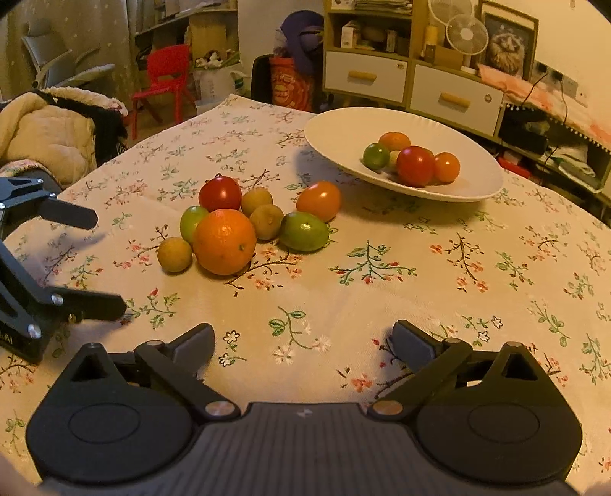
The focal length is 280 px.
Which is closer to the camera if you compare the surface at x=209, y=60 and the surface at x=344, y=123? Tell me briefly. The surface at x=344, y=123 is nearer.
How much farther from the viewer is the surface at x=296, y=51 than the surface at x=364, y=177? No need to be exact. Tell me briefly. Estimated 87 centimetres.
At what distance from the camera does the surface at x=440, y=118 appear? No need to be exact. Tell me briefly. The surface at x=440, y=118 sits about 91 centimetres away.
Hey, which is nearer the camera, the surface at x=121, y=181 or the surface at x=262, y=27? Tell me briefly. I'd say the surface at x=121, y=181.
